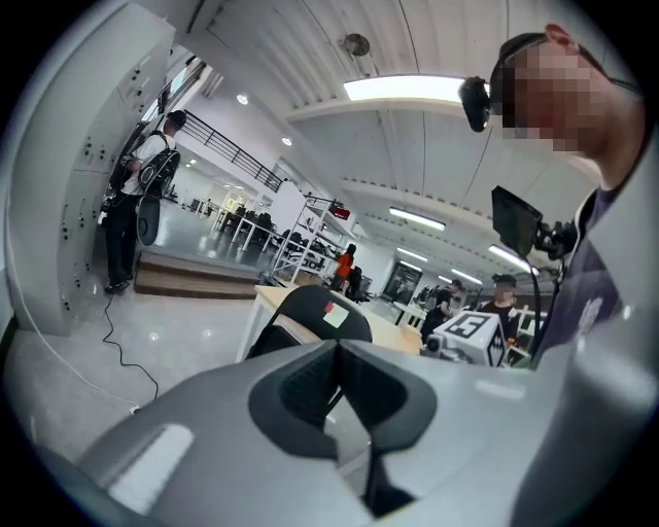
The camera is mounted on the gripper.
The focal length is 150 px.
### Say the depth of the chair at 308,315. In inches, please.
around 25 in

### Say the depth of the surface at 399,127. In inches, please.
around 60 in

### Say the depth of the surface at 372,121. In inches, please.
around 64 in

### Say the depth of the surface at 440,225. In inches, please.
around 106 in

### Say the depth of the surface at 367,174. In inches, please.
around 117 in

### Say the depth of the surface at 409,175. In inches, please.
around 93 in

